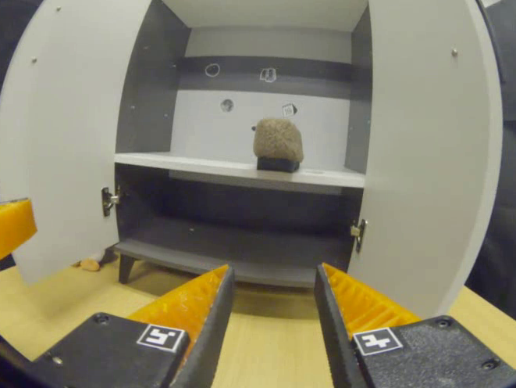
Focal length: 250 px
> How wide should I open the fingers to get around the plush toy at 277,134? Tell me briefly.
The physical width of the plush toy at 277,134 comes out to 67 millimetres.
> Quick one: depth of the plush toy at 277,134? Tell me briefly.
In camera coordinates, the plush toy at 277,134 has a depth of 331 millimetres.
